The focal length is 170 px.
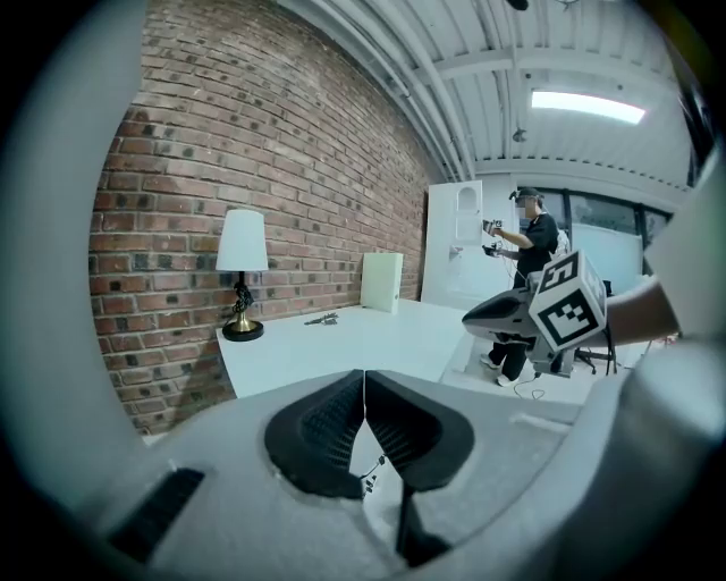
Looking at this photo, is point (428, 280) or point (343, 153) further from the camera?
point (428, 280)

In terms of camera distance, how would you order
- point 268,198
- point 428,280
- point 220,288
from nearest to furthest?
point 220,288, point 268,198, point 428,280

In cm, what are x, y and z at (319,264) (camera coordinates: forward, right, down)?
(81.2, -20.9, -10.7)

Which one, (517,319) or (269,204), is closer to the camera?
(517,319)

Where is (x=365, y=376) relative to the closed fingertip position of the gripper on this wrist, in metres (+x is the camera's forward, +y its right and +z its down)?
(-0.010, -0.006, 0.003)

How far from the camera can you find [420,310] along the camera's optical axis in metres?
1.042

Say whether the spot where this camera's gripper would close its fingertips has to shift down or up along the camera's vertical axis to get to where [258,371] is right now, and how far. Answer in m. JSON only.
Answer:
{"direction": "down", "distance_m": 0.137}

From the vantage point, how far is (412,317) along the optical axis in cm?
88.7

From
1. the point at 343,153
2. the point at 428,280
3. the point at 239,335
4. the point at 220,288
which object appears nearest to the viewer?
the point at 239,335

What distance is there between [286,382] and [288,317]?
45.0cm

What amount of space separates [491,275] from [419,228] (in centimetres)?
134.1

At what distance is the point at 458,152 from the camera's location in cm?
175.1

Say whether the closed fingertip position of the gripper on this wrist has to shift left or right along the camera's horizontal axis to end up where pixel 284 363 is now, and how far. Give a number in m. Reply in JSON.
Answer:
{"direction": "left", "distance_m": 0.199}

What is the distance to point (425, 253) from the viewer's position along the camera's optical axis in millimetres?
1732

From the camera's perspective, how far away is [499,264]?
6.494 ft

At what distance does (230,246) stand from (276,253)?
0.240 m

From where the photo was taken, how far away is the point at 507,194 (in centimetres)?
203.4

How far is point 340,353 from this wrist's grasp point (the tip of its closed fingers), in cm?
38.6

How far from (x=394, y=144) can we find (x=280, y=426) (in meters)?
1.678

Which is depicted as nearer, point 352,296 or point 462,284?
point 352,296

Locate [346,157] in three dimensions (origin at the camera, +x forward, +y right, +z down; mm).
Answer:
(826, -89, -730)

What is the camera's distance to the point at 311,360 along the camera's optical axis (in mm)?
413

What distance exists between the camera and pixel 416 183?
1.534 metres

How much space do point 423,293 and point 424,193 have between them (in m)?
1.122

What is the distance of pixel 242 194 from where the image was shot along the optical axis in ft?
1.624

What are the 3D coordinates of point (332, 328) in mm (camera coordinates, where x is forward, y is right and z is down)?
(647, -114, 161)

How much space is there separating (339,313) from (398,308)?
410 mm
